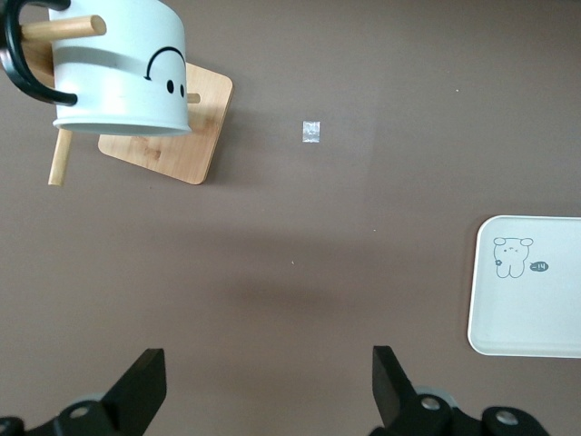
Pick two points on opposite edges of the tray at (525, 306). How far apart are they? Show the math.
Actual size ≈ 21.8 cm
Edges: (524, 355), (528, 216)
Apparent size = √((528 - 524)² + (355 - 216)²) = 139 px
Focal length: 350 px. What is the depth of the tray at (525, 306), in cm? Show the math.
Depth = focal length · actual size / apparent size = 350 · 21.8 / 139 = 54.9 cm
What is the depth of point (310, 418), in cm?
56.7
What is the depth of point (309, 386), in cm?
55.9
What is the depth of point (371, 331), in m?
0.546
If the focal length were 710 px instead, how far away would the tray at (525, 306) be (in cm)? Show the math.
Depth = focal length · actual size / apparent size = 710 · 21.8 / 139 = 111.4 cm
